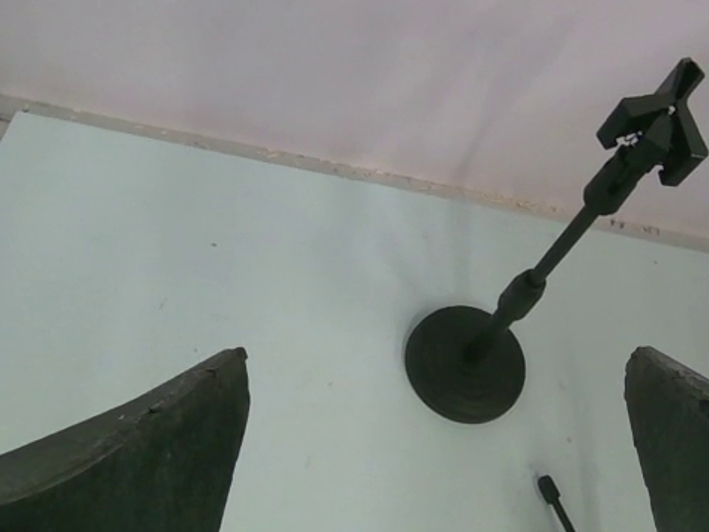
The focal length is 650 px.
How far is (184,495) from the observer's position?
116mm

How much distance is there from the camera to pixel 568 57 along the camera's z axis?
54.6cm

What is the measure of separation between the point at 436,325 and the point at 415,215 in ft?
0.439

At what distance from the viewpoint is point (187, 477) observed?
11.7 centimetres

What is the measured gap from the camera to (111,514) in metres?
0.093

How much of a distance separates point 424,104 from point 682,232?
362 millimetres

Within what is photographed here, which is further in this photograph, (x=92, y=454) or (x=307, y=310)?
(x=307, y=310)

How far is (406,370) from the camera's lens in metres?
0.559

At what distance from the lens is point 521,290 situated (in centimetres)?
45.2

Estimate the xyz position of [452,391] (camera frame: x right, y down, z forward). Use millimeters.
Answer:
(85, 107, 543)

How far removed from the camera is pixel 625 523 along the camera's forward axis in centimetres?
51.7

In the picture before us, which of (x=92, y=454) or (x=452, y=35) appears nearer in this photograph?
(x=92, y=454)

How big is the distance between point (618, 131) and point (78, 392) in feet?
1.362

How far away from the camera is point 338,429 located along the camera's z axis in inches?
20.50

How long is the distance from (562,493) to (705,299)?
11.93 inches

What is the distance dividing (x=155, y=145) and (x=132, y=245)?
11.5cm

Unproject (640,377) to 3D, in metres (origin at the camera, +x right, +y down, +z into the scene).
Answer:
(0.061, 0.024, 0.130)

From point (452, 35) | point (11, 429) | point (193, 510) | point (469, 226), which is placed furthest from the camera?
point (469, 226)

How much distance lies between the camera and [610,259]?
67.5cm

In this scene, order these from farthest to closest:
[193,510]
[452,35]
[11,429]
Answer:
[452,35], [11,429], [193,510]

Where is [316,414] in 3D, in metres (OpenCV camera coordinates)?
(-0.029, 0.119, 0.524)

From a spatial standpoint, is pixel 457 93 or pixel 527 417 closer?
pixel 527 417

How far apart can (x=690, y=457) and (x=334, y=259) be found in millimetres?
512
